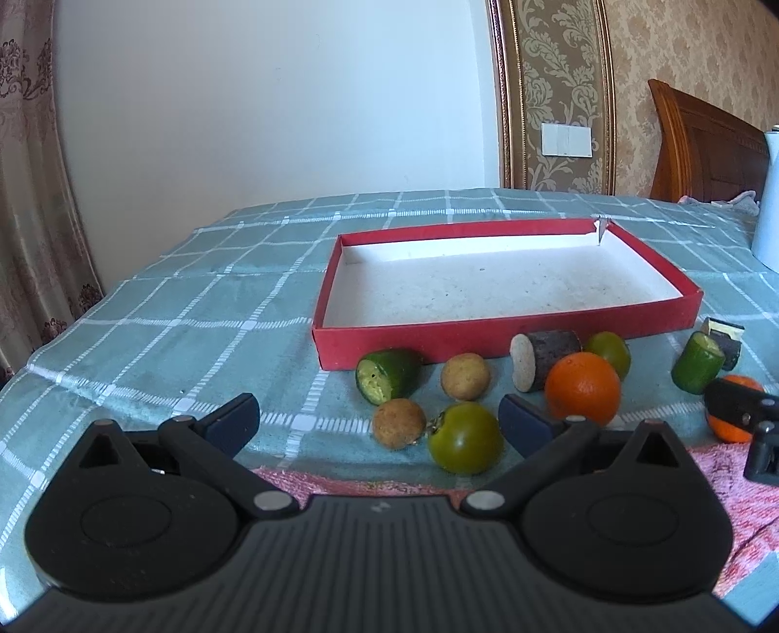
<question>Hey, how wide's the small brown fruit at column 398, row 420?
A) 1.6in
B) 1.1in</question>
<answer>B</answer>
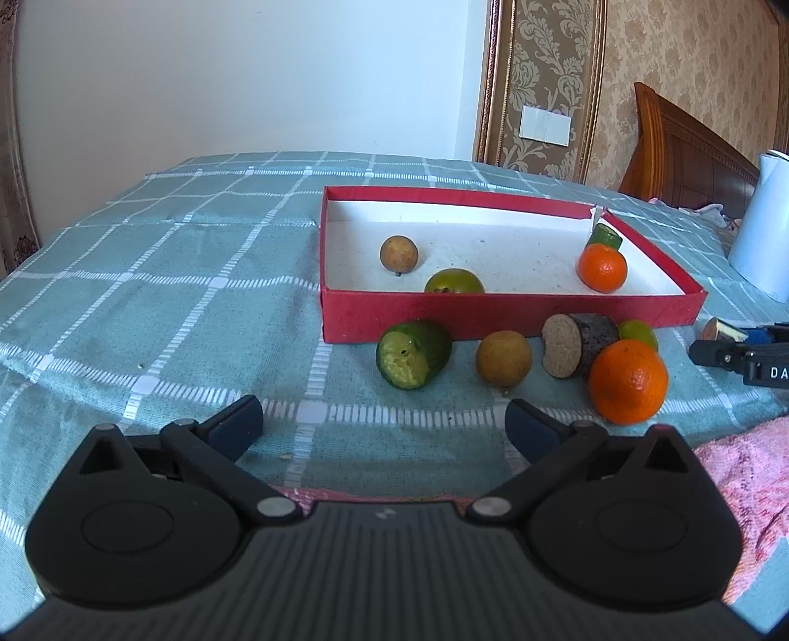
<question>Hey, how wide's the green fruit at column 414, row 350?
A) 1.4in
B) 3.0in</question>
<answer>A</answer>
